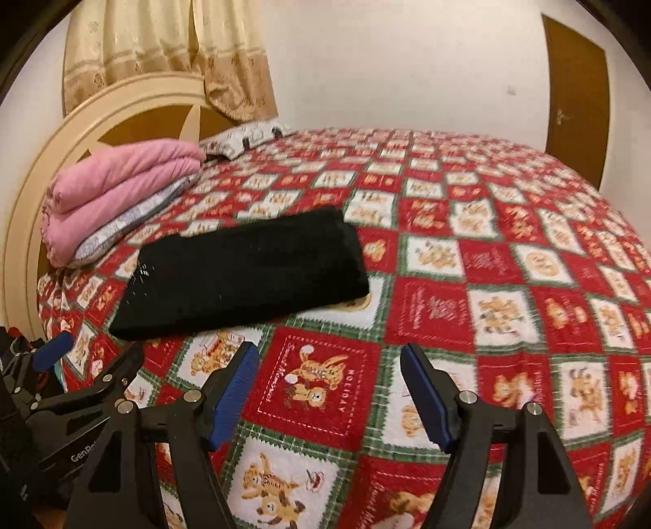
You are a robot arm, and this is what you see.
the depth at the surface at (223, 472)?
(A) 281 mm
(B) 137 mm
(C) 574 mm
(B)
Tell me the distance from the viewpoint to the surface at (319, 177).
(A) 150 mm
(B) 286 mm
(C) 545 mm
(C)
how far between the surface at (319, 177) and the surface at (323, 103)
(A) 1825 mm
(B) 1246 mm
(A)
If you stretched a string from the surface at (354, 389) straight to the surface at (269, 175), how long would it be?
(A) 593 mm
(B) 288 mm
(A)
